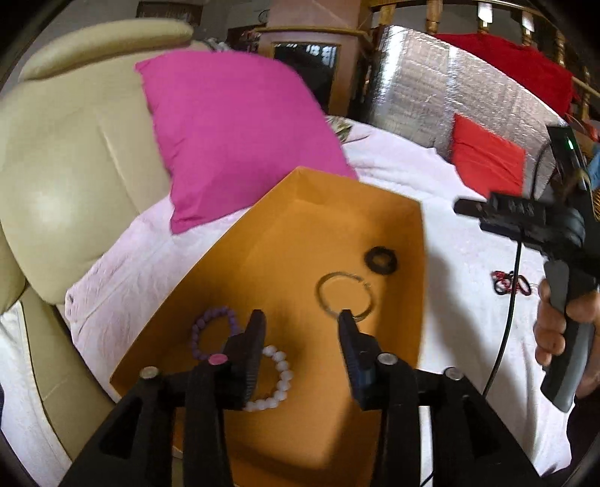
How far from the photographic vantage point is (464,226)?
40.5 centimetres

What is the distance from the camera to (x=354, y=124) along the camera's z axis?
60.6cm

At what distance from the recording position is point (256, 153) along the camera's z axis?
1.009ft

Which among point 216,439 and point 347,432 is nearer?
point 216,439

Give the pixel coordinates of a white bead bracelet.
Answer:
[284, 380]

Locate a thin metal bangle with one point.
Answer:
[345, 296]

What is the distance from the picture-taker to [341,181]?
1.071ft

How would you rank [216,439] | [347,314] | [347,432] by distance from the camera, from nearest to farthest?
[216,439], [347,314], [347,432]

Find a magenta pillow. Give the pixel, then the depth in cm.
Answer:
(233, 131), 28.6 cm

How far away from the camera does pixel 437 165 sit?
1.798ft

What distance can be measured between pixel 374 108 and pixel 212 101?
0.876 m

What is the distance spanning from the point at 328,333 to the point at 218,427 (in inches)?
6.71

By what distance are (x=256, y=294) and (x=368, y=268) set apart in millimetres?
136

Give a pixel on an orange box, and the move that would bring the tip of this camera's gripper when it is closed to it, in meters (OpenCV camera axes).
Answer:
[394,210], offset (0.143, -0.106, 0.190)

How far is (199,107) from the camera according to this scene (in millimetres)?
260

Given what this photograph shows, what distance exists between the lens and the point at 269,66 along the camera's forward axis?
1.163 ft

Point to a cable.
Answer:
(506, 337)

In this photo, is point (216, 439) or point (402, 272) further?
point (402, 272)

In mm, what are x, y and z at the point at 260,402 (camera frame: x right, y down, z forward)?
(-31, 115, 155)

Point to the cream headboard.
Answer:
(68, 150)

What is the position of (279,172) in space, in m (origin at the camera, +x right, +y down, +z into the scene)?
(-0.031, -0.131, 0.337)

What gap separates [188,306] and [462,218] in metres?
0.558

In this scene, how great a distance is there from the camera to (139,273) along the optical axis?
0.796 ft
